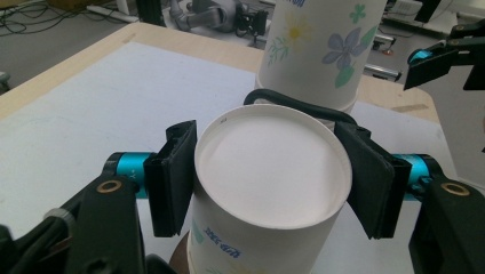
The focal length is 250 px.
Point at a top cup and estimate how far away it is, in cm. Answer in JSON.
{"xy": [269, 171], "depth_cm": 8.6}
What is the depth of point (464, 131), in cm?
124.0
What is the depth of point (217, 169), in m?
0.086
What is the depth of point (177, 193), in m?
0.079
